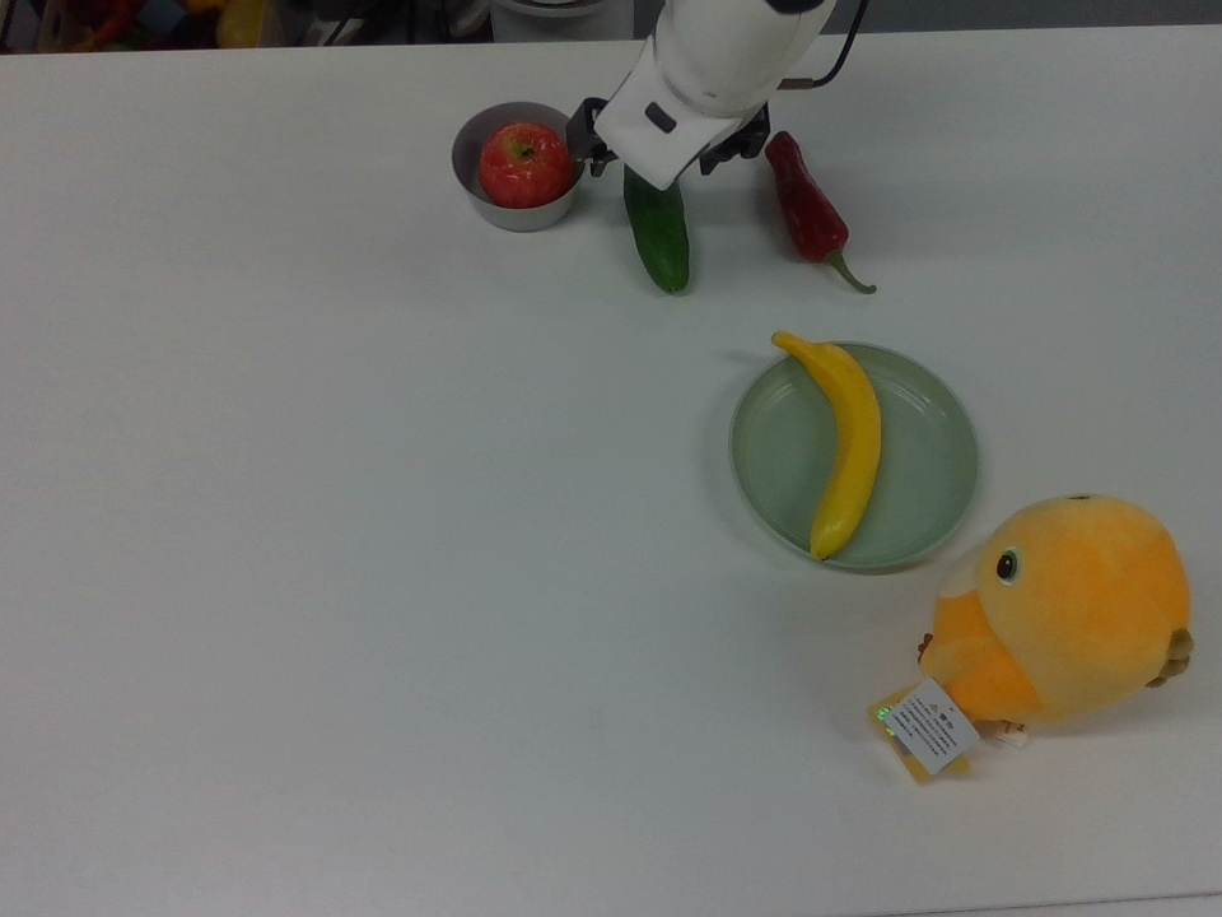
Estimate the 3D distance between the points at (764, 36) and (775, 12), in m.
0.019
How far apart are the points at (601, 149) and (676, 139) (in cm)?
16.1
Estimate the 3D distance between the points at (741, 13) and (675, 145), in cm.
12.7
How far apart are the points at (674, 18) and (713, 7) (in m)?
0.052
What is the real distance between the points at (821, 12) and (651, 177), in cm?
16.3
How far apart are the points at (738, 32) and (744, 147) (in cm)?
26.1
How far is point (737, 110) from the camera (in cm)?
72.6
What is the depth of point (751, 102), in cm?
72.0
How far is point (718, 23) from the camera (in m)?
0.634
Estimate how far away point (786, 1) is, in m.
0.609
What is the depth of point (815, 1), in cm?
61.6
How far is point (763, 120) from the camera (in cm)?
85.4
